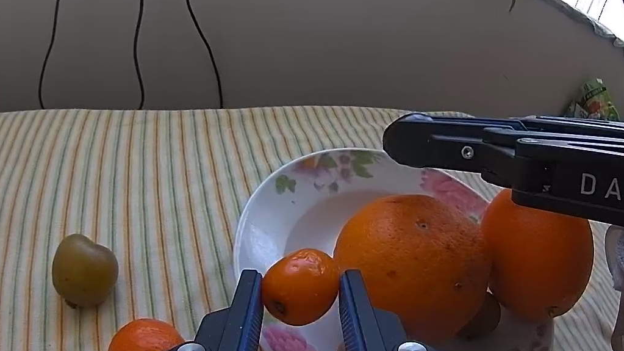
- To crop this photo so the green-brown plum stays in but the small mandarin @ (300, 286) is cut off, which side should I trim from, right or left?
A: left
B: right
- B: right
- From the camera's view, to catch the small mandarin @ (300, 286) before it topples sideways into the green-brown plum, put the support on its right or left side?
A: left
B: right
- A: left
